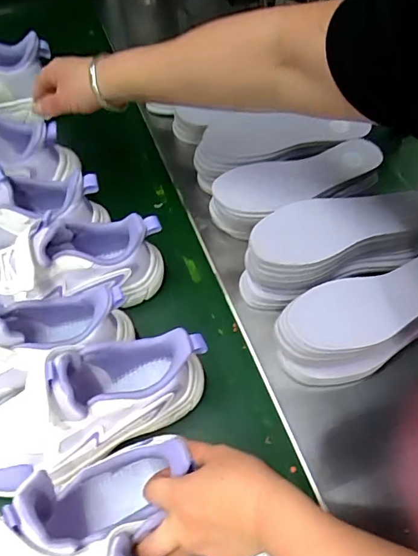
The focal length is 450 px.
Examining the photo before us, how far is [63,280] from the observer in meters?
0.477

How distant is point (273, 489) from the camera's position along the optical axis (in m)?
0.298

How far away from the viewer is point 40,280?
0.473 m

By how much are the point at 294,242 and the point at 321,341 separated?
0.354 feet

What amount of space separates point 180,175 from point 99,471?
0.401 metres

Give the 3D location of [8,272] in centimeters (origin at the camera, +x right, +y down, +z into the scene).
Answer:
(-20.8, -0.5, 47.9)

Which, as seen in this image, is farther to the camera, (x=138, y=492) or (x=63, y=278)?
(x=63, y=278)

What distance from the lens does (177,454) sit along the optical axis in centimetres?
35.8

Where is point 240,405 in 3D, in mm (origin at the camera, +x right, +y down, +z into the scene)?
(34, 137, 474)

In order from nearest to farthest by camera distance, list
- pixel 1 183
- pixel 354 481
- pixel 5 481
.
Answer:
pixel 5 481 < pixel 1 183 < pixel 354 481

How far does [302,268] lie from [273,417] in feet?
0.531

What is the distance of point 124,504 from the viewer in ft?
1.350

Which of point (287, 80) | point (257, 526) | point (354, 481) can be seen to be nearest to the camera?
point (257, 526)

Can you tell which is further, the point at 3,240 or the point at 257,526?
the point at 3,240

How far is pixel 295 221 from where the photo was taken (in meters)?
0.474

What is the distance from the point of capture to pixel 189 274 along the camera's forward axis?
0.560 metres

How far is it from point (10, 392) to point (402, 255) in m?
0.445

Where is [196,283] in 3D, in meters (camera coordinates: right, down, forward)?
(-0.015, 0.007, 0.552)

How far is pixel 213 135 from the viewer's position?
0.544 m

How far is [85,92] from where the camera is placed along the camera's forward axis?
45.1cm

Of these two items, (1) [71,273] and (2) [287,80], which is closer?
(2) [287,80]

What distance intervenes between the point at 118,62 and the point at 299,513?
41.1 cm

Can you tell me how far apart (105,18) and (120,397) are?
2.539ft
